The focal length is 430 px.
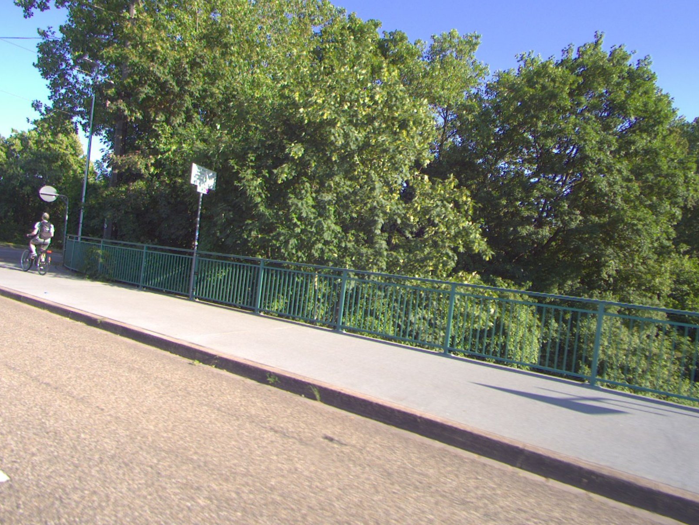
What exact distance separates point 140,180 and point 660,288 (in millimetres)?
24263

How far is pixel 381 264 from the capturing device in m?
10.4

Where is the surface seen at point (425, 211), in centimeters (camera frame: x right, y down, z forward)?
(202, -130, 1152)

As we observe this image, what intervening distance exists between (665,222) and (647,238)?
1520mm

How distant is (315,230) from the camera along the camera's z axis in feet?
34.1

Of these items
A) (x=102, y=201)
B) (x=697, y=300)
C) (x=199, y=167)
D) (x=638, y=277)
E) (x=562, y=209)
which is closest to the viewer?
(x=199, y=167)

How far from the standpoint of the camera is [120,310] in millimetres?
8744

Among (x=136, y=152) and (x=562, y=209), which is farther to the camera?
(x=562, y=209)

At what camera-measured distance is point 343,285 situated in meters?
9.30

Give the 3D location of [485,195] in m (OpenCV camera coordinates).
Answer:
(7.23, -3.41, 23.08)

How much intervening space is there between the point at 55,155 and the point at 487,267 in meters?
36.6

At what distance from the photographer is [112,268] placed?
14.0 meters

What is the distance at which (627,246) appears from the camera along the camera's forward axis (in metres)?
22.9

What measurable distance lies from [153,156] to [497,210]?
17651 mm

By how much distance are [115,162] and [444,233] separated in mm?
12003

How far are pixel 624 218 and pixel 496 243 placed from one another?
7123 mm

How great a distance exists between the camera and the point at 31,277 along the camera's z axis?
12.9 metres

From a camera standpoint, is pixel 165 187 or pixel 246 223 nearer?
pixel 246 223

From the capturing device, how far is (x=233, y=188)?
42.0ft

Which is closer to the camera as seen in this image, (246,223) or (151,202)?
(246,223)

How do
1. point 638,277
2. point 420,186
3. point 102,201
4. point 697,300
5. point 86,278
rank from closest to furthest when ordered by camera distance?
point 420,186
point 86,278
point 102,201
point 638,277
point 697,300

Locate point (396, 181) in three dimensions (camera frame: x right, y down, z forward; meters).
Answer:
(1.26, -2.09, 11.63)

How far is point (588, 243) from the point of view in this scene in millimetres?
20831
